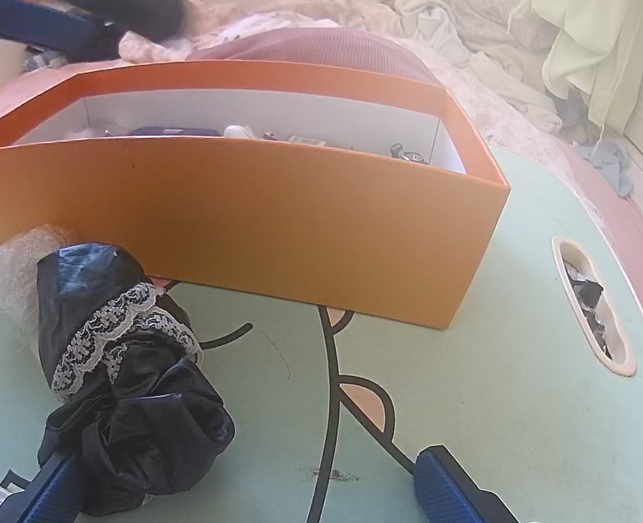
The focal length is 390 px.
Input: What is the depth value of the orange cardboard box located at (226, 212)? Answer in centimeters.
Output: 13 cm
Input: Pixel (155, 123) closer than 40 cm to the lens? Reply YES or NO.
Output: YES
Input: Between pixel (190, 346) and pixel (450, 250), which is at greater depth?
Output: Pixel (450, 250)
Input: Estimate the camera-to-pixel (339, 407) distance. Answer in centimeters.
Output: 13 cm
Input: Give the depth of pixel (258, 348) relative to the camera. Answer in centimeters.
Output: 14 cm
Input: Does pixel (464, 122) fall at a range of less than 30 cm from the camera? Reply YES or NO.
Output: YES
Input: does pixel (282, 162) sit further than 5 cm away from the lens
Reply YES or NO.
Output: YES
